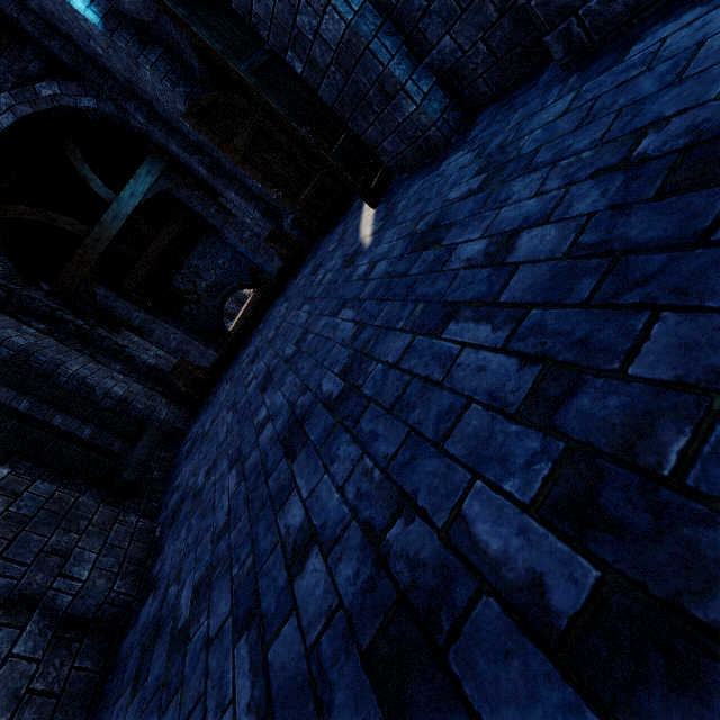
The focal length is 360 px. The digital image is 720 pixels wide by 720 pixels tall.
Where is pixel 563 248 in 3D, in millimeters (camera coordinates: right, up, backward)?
(692, 382, -1228)

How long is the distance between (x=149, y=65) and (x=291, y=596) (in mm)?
7149

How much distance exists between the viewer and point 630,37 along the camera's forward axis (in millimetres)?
1683

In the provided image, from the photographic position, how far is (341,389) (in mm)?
2027

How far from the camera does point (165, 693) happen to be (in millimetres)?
1658

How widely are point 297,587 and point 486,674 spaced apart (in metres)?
0.82

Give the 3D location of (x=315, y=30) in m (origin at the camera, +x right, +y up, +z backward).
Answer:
(-0.35, 2.60, -2.84)

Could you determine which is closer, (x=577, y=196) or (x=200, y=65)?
(x=577, y=196)

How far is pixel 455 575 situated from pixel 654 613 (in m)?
0.40

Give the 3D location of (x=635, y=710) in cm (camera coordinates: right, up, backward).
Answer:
(41, -52, -53)

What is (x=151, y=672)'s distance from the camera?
1.91 meters

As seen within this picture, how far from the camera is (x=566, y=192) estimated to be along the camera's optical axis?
54.8 inches

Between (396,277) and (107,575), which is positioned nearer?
(396,277)

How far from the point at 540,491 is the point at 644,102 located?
1.49 metres

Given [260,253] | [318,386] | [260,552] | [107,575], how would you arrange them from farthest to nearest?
1. [260,253]
2. [107,575]
3. [318,386]
4. [260,552]

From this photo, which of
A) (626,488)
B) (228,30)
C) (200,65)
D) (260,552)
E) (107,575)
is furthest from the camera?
(200,65)

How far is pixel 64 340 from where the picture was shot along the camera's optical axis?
738 cm

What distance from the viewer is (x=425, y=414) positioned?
1.31m

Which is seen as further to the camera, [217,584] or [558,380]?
[217,584]

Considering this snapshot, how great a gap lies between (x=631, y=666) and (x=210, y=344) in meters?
18.6

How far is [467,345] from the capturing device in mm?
1341

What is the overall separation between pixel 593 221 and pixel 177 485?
463 centimetres

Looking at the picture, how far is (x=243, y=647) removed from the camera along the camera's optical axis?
138 cm
